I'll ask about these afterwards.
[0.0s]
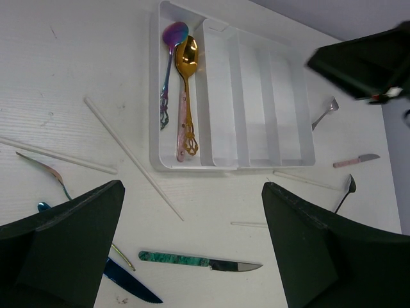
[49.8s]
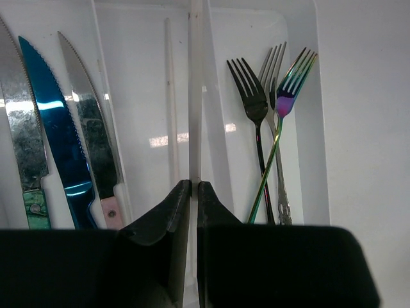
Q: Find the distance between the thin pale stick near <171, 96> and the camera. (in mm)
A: The depth is 205 mm.
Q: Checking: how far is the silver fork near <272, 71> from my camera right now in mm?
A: 226 mm or so.
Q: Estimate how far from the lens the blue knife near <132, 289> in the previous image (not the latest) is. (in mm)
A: Depth: 341 mm.
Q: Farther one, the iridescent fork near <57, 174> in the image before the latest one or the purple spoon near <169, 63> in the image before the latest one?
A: It would be the purple spoon.
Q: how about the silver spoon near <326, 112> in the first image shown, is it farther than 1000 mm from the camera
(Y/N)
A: N
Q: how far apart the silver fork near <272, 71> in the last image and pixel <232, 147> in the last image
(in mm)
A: It comes to 78 mm.
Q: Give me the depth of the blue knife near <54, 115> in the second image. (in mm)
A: Looks like 170 mm.
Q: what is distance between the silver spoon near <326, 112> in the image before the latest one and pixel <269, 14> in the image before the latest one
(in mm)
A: Roughly 275 mm in a straight line.
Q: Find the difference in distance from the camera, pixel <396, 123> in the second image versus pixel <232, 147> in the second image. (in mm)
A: Looks like 101 mm.
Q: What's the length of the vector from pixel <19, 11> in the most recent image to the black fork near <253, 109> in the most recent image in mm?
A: 179 mm
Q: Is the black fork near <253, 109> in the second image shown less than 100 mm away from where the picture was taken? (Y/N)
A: N
